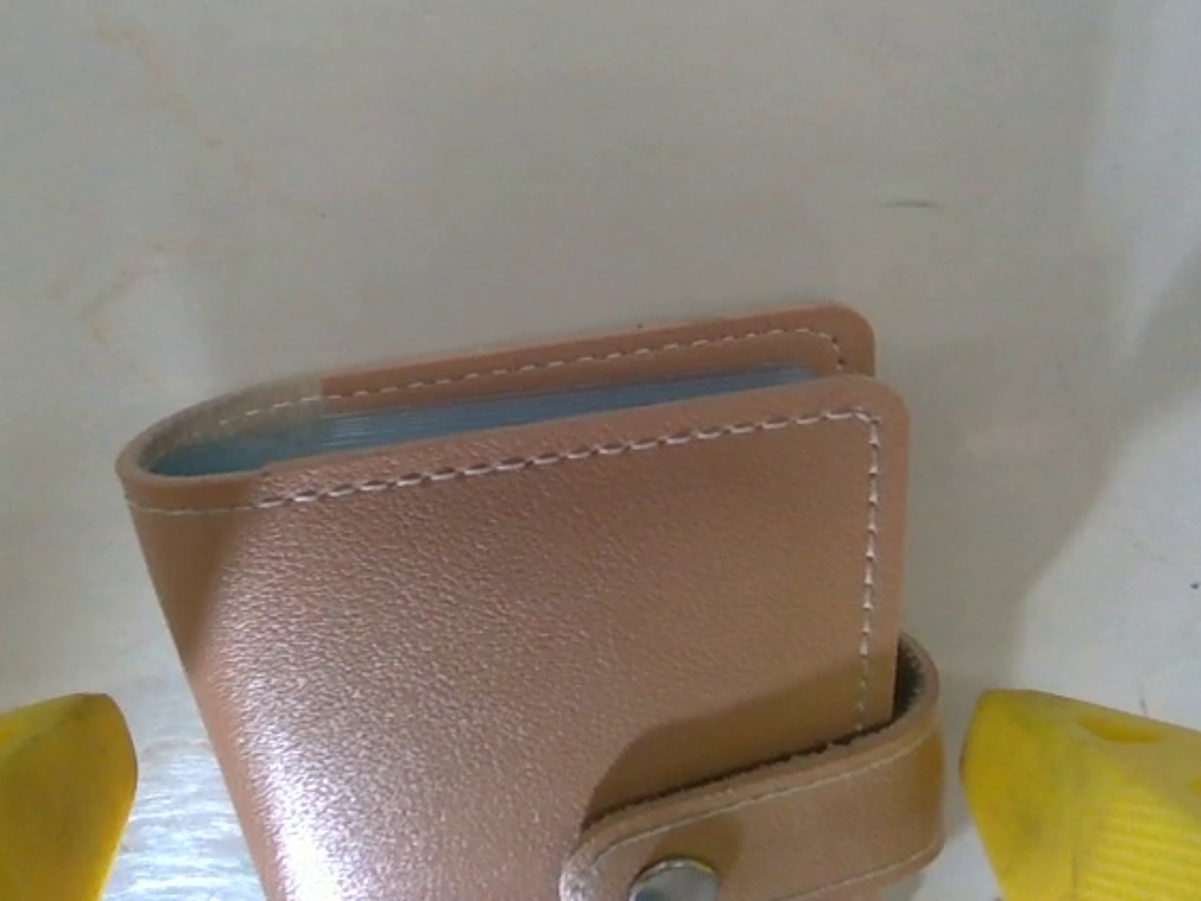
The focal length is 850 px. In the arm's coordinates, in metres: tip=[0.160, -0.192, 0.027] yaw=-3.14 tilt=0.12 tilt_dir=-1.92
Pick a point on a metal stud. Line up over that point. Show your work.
Metal stud: at (673, 893)
Spot straight below the gripper: (546, 735)
Error right in the picture ≈ 0.012 m
Error up in the picture ≈ -0.009 m
Picture right, in the arm's axes = (cos(yaw), sin(yaw)) = (cos(-3.14), sin(-3.14)) = (-1.000, -0.002)
Picture up, in the arm's axes = (-sin(yaw), cos(yaw)) = (0.002, -1.000)
Move = error right × picture right + error up × picture up = 0.012 × (-1.000, -0.002) + (-0.009) × (0.002, -1.000) = (-0.012, 0.009) m
Goal = tip + move = (0.160, -0.192) + (-0.012, 0.009) = (0.148, -0.183) m
Length of the move = √((-0.012)² + 0.009²) = 0.015 m
Lined up before the move (within 0.02 m)? 0.015 < 0.02, so yes
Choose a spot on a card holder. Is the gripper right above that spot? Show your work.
Card holder: at (551, 640)
Spot straight below the gripper: (546, 735)
Error right in the picture ≈ 0.001 m
Error up in the picture ≈ 0.020 m
Picture right, in the arm's axes = (cos(yaw), sin(yaw)) = (cos(-3.14), sin(-3.14)) = (-1.000, -0.002)
Picture up, in the arm's axes = (-sin(yaw), cos(yaw)) = (0.002, -1.000)
Move = error right × picture right + error up × picture up = 0.001 × (-1.000, -0.002) + 0.020 × (0.002, -1.000) = (-0.001, -0.020) m
Goal = tip + move = (0.160, -0.192) + (-0.001, -0.020) = (0.159, -0.212) m
Length of the move = √((-0.001)² + (-0.020)²) = 0.02002 m
Lined up (within 0.02 m)? 0.02002 ≥ 0.02, so no
